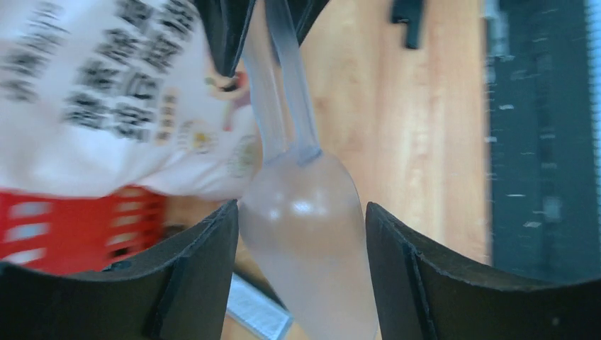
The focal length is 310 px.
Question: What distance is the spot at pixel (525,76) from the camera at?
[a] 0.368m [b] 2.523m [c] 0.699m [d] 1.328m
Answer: [a]

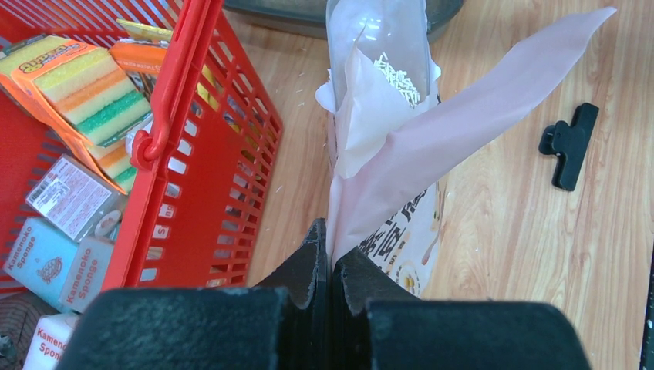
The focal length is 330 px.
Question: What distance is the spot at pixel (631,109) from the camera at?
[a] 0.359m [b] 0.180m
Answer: [a]

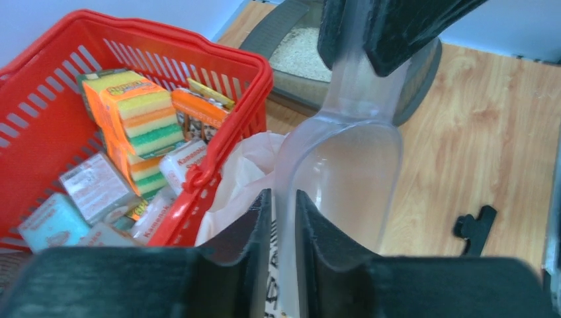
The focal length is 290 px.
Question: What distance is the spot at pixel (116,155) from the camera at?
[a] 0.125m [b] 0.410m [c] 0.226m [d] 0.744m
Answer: [b]

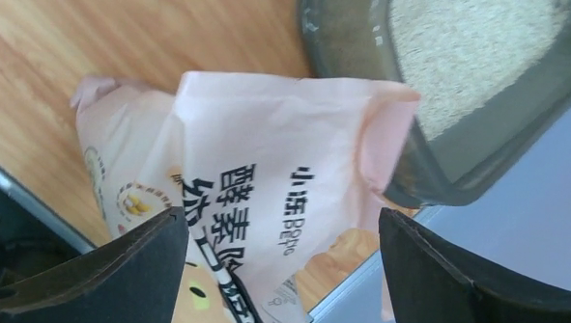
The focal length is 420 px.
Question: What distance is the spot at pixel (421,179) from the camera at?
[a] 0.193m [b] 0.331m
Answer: [b]

